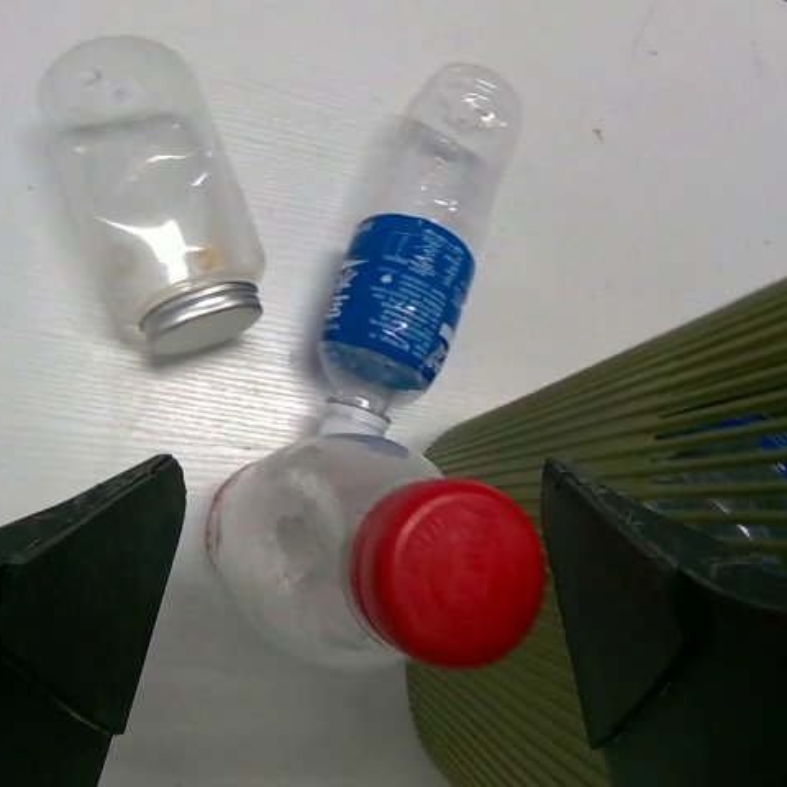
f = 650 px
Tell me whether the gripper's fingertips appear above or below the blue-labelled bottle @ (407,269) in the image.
In the image, the gripper's fingertips are below the blue-labelled bottle @ (407,269).
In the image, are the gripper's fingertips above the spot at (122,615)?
Yes.
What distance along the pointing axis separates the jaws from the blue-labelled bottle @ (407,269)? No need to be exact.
15 cm along the approach axis.
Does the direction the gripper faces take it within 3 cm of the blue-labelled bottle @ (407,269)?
no
